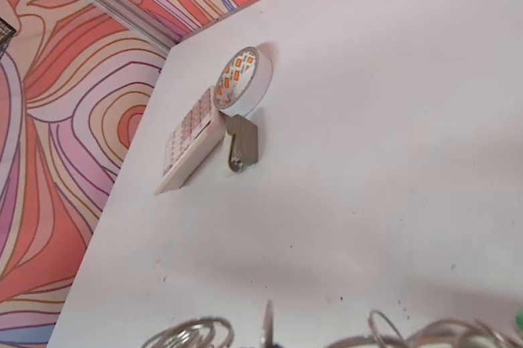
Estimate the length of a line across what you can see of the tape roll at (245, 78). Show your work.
Physical size ≈ 8.7 cm
Edge pixels: (223, 112), (262, 53)
Size in pixels = √((262 − 223)² + (112 − 53)²) = 71 px
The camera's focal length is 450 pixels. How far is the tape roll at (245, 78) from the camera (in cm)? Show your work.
Distance from the camera = focal length × physical size / size in pixels = 450 × 8.7 / 71 = 55.1 cm
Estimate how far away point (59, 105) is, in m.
0.84
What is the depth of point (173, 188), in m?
0.61
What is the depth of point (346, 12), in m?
0.52
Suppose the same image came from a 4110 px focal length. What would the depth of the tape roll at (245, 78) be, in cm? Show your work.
Distance from the camera = focal length × physical size / size in pixels = 4110 × 8.7 / 71 = 503.6 cm
